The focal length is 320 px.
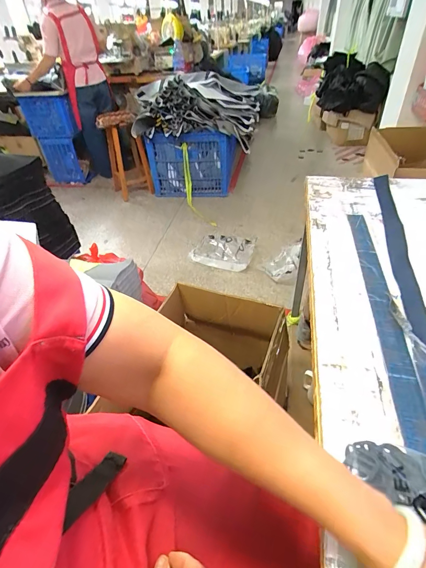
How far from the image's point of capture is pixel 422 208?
81.0cm

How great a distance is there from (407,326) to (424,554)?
317mm

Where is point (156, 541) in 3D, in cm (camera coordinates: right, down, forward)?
(-5.7, 26.2, 32.3)

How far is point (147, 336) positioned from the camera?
0.267m

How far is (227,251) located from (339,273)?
4.068ft

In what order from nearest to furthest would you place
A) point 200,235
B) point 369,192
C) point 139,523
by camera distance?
point 139,523 < point 369,192 < point 200,235

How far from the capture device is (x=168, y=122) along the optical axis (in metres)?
1.998

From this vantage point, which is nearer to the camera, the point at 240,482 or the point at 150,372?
the point at 150,372

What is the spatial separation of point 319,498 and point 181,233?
190.2 centimetres

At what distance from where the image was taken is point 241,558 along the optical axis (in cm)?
37.1

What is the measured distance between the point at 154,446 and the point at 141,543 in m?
0.106

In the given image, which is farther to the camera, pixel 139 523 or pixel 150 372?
pixel 139 523

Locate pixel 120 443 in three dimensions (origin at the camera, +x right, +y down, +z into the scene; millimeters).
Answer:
(-114, 198, 394)

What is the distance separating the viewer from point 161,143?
2142 mm

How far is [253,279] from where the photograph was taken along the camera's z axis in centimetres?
173.5

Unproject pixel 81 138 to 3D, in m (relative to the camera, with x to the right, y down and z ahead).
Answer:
(-1.025, -1.140, 2.489)

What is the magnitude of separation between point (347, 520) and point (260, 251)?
5.996 feet

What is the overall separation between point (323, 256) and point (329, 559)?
0.496 meters

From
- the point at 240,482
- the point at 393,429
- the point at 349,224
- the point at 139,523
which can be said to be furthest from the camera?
the point at 349,224

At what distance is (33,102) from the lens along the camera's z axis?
2335mm

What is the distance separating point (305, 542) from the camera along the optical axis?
1.270 ft

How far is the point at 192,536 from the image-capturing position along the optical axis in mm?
370

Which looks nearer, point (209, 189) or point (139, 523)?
point (139, 523)
